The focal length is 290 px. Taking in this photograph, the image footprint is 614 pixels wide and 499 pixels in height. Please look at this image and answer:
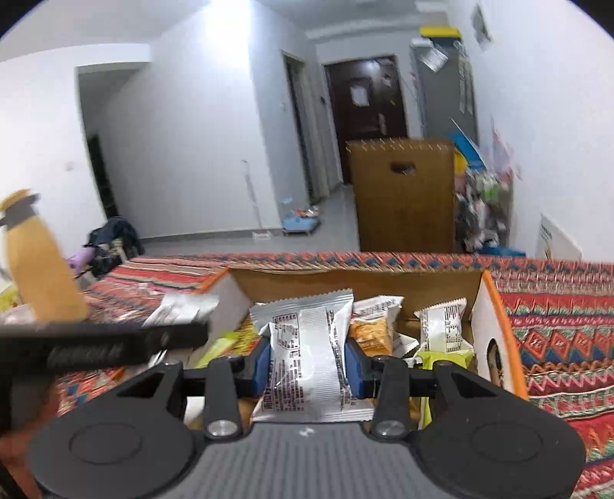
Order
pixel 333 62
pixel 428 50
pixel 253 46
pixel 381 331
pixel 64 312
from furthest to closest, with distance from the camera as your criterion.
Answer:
pixel 333 62, pixel 253 46, pixel 428 50, pixel 64 312, pixel 381 331

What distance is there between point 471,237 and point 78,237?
3196 mm

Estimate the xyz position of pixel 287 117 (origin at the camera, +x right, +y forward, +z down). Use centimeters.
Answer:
(-23.2, 282.4, -178.3)

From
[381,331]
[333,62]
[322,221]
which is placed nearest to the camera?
[381,331]

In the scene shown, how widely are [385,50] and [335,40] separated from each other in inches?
30.97

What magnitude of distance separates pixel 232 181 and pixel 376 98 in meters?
2.672

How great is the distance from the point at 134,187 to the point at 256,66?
7.555 feet

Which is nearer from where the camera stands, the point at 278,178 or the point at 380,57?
the point at 278,178

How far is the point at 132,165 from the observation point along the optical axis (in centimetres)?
305.8

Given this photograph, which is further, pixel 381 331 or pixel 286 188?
pixel 286 188

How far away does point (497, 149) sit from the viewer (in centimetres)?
154.7

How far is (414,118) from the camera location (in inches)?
142.06

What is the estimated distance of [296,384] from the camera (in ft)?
0.415

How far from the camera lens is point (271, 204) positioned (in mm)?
2725

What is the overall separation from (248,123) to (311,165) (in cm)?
138.2

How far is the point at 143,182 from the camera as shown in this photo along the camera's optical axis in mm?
3128

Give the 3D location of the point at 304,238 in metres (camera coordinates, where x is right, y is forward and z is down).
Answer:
(-0.041, 2.670, -0.361)

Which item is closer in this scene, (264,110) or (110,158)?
(264,110)

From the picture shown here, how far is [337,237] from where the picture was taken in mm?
2591

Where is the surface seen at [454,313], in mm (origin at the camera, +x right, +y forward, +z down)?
(151, 265, 37)

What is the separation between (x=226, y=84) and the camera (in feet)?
7.200

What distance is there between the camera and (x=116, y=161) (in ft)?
10.249

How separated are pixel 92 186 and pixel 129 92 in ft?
5.201
